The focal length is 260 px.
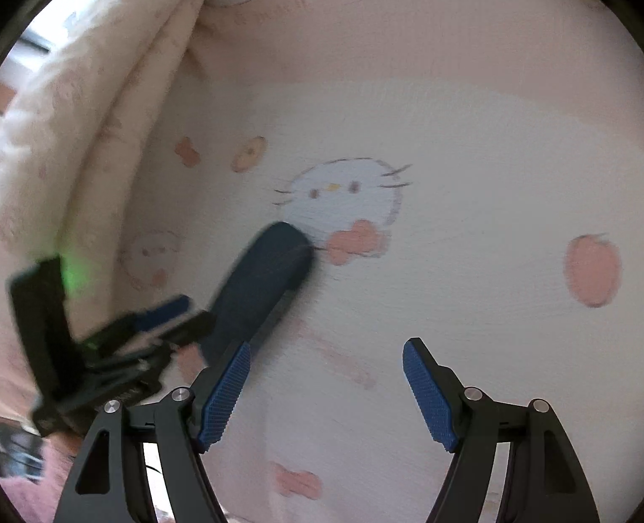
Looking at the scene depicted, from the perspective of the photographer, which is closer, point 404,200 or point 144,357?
point 144,357

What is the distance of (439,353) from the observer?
156 millimetres

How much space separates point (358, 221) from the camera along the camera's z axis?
21.0 cm

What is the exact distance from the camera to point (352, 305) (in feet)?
0.65

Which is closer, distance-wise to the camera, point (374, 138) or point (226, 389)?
point (226, 389)

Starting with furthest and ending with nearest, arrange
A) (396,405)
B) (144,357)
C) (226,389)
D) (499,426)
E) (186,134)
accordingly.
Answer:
(186,134), (396,405), (144,357), (226,389), (499,426)

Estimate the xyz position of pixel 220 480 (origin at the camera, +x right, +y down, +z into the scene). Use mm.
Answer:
(-123, 261, 208)

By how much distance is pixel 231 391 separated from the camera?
9.0 centimetres

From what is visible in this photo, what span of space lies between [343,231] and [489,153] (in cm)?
14.5

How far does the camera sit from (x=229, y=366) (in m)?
0.09

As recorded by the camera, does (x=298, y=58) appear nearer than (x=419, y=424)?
No

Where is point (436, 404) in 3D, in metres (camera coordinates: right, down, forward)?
(0.041, 0.050, 0.075)

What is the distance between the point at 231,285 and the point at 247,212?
0.10m

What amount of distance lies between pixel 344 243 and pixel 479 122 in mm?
170

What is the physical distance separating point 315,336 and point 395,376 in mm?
73

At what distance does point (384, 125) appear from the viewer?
0.22m

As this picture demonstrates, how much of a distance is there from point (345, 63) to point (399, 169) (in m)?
0.18

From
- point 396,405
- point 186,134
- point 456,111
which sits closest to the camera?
point 396,405

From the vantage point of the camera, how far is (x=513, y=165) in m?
0.16

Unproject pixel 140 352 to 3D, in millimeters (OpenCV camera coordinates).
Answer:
(-116, 57, 127)

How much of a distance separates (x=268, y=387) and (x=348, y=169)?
21.5 cm

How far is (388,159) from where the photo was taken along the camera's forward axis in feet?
0.69

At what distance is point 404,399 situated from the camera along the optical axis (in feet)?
0.52
